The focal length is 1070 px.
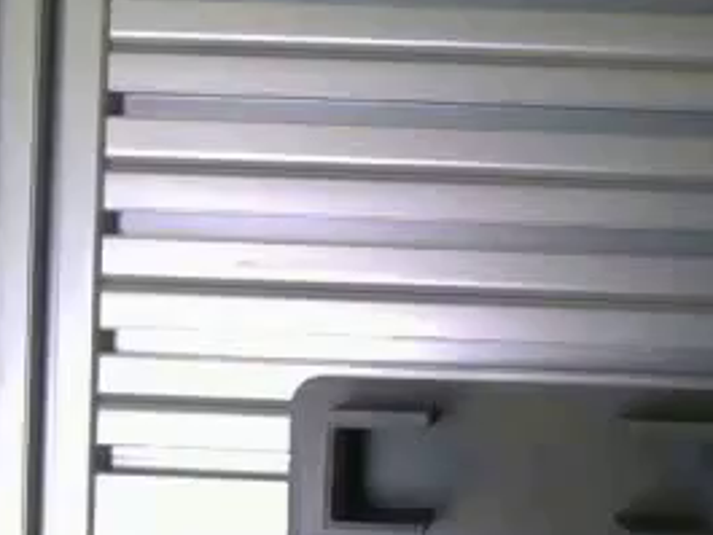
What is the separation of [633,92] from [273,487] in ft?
0.588

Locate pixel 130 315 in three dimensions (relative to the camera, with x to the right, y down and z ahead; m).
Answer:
(-0.076, 0.017, 0.369)

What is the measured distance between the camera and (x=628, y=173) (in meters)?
0.355

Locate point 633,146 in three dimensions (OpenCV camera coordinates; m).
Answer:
(0.093, -0.040, 0.355)

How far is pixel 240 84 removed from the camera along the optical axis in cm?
37.3

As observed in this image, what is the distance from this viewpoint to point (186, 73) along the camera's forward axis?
37.5 cm

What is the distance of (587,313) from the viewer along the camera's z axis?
1.153 feet

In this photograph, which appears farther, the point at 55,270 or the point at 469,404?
the point at 55,270

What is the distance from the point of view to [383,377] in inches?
13.96

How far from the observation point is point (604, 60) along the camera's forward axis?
359 millimetres

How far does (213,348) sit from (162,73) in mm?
93

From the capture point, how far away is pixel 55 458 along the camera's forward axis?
369 mm

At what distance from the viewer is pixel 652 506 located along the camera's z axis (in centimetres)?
33.5

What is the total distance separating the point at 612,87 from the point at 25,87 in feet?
0.644

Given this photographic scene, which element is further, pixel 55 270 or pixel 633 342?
pixel 55 270

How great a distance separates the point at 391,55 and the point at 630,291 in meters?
0.112

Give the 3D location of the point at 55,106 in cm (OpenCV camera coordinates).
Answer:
(-10.1, -5.3, 38.1)

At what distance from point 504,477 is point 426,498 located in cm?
2.7

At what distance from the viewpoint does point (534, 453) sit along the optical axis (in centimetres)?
34.2

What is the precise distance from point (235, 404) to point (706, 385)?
0.159 metres
